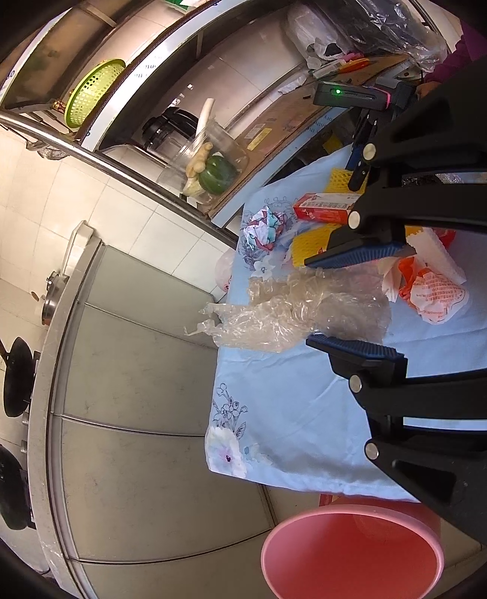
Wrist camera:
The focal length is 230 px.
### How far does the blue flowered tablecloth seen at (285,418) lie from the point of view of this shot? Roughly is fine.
Approx. 0.24 m.

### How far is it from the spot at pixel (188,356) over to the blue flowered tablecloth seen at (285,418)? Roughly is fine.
Approx. 0.68 m.

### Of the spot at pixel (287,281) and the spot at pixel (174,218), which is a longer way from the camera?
The spot at pixel (174,218).

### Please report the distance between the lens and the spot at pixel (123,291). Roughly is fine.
Approx. 0.80 m.

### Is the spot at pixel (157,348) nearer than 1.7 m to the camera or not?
Yes.

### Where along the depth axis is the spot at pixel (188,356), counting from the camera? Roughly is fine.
Approx. 0.85 m.

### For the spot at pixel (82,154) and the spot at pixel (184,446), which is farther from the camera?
The spot at pixel (184,446).

